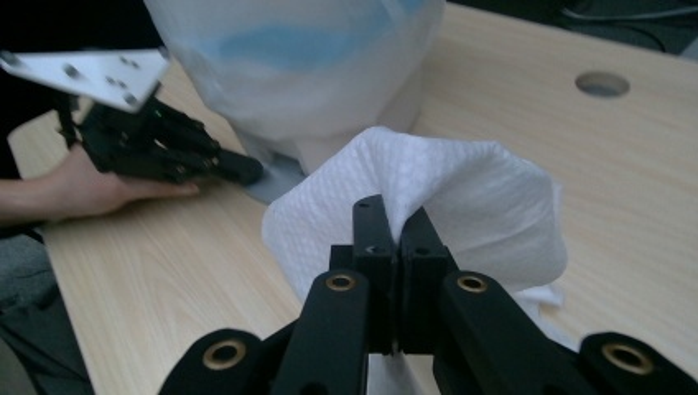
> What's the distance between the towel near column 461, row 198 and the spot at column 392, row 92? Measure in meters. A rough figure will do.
~0.17 m.
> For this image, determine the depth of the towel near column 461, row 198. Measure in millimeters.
~115 mm.
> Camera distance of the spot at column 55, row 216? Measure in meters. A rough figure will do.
~0.31 m.
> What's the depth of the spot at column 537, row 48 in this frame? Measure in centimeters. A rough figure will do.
~43 cm.
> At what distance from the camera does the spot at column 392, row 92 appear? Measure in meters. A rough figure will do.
~0.27 m.
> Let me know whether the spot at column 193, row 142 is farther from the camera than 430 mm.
Nope.
